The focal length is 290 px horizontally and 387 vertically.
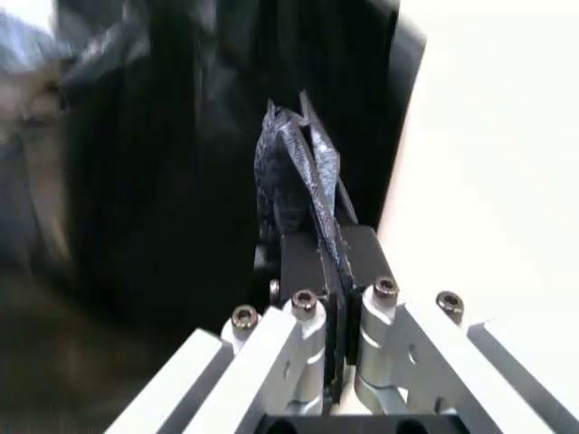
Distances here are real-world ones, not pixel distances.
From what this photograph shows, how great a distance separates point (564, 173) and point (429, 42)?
0.140 metres

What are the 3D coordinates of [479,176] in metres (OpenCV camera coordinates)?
(0.177, -0.029, 0.270)

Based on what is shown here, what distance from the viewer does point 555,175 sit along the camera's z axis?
9.75 inches

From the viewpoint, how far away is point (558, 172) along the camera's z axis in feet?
0.809

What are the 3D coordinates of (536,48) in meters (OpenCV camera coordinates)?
(0.199, -0.102, 0.234)

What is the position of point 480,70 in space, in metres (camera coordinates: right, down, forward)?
(0.166, -0.095, 0.250)

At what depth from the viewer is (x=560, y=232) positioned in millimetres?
255

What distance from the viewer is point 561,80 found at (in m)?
0.233

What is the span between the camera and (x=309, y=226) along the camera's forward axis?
119 mm

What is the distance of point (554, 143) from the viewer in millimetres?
243

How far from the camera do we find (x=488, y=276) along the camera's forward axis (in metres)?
0.286

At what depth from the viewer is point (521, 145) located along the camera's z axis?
251mm

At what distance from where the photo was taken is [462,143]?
268 mm
